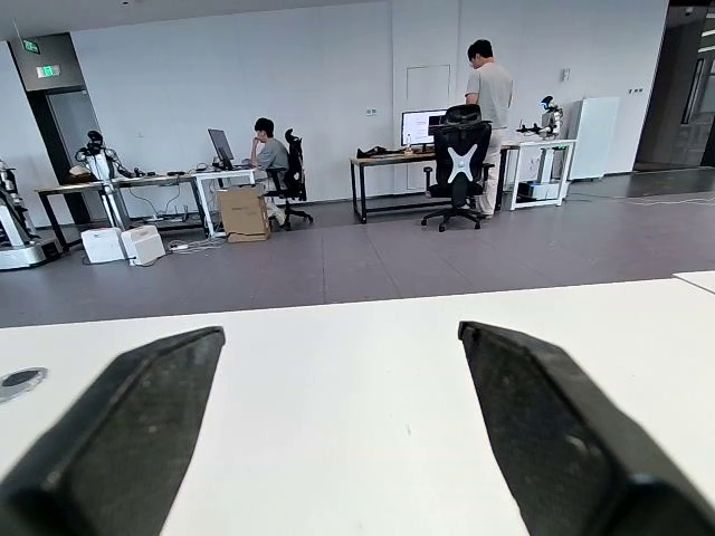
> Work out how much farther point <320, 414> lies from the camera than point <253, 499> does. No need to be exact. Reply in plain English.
Roughly 55 mm farther from the camera.
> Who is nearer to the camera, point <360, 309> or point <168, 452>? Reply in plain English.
Should be point <168, 452>.
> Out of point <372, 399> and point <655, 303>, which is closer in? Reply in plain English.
Point <372, 399>, by the look of it.
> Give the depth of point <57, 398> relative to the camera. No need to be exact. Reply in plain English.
Point <57, 398> sits about 303 mm away.
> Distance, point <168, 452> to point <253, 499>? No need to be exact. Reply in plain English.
About 159 mm.
